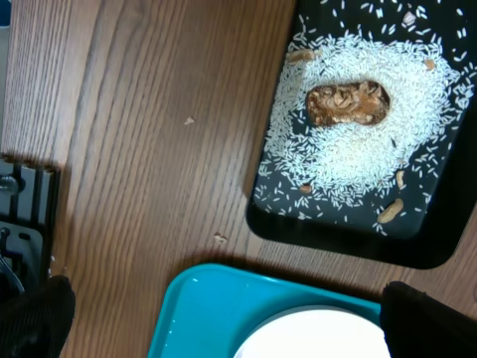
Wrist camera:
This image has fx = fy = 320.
Laterally, the black tray at pixel x=420, y=248 lies away from the gripper tips by 18.4 cm right.
The gripper's remaining advance to be level with the black tray at pixel x=420, y=248 is 17.6 cm.
